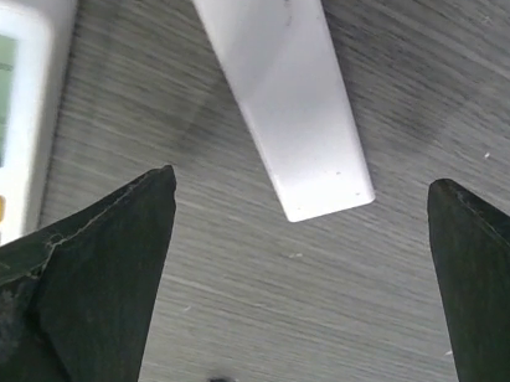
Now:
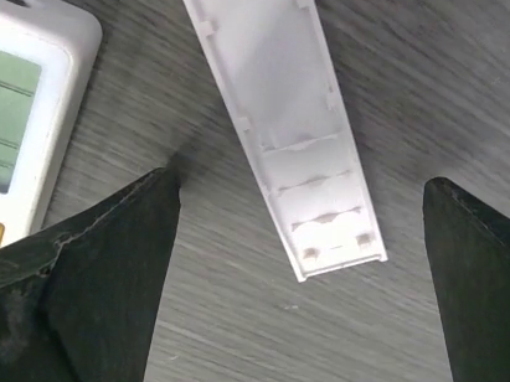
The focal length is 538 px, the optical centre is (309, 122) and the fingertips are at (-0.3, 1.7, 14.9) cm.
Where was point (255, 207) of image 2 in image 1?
[251, 162]
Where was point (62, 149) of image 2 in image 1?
[51, 119]
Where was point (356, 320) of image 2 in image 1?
[361, 263]
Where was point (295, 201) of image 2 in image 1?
[289, 157]
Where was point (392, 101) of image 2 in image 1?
[380, 47]
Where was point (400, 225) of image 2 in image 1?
[397, 170]
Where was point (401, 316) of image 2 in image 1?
[404, 257]
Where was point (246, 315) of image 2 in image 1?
[252, 265]
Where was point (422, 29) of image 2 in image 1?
out of view
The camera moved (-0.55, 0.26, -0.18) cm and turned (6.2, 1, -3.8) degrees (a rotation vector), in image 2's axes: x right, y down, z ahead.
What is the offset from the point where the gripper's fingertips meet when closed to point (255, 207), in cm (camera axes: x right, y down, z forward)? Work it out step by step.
Same point in image 1: (251, 162)
Lens distortion: small
With the camera's turn undone = (251, 162) rotated by (-6.2, -1, 3.8) degrees = (236, 217)
Parallax in x = 236 - 255 = -19 px
Pixels from centre = 236 - 309 = -73 px
Depth = (focal length · move right - pixels from centre · move ahead) / parallax = (538 · (-0.55) - (-73) · (-0.18)) / (-19) = (-295.9 - 13.14) / (-19) = -309.04 / (-19) = 16.3 cm
Right of the camera = (x - centre x) · depth / focal length = (255 - 309) · 16.3 / 538 = -1.6 cm
Down from the camera = (y - centre y) · depth / focal length = (207 - 122) · 16.3 / 538 = 2.6 cm
Offset = (right, down, depth) - fingertips = (-1.6, 2.6, 16.3) - (-0.3, 1.7, 14.9) = (-1.3, 0.9, 1.4) cm
Between the fingers? maybe
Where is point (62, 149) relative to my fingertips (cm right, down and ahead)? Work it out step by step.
Same point in image 1: (51, 119)
Lens distortion: small
With the camera's turn undone = (51, 119) rotated by (-6.2, -1, 3.8) degrees = (37, 160)
Parallax in x = 37 - 62 = -25 px
Pixels from centre = 37 - 309 = -272 px
Depth = (focal length · move right - pixels from centre · move ahead) / parallax = (538 · (-0.55) - (-272) · (-0.18)) / (-25) = (-295.9 - 48.96) / (-25) = -344.86 / (-25) = 13.8 cm
Right of the camera = (x - centre x) · depth / focal length = (62 - 309) · 13.8 / 538 = -6.3 cm
Down from the camera = (y - centre y) · depth / focal length = (149 - 122) · 13.8 / 538 = 0.7 cm
Offset = (right, down, depth) - fingertips = (-6.3, 0.7, 13.8) - (-0.3, 1.7, 14.9) = (-6.0, -1.0, -1.1) cm
Between the fingers? no
